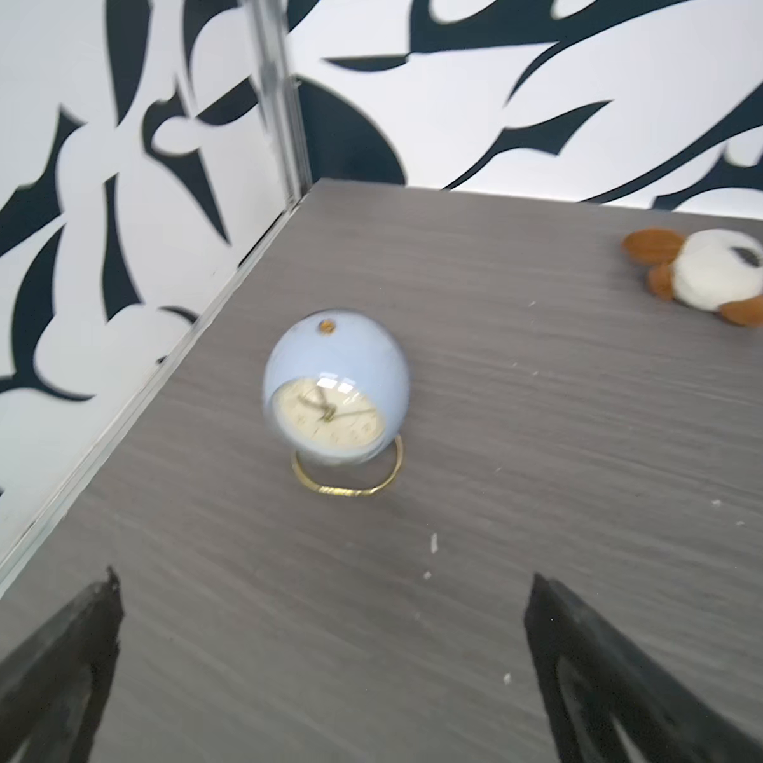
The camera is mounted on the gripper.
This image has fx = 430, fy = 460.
| the round blue clock seen at column 335, row 396 separation from fingertips | 14.5 cm |
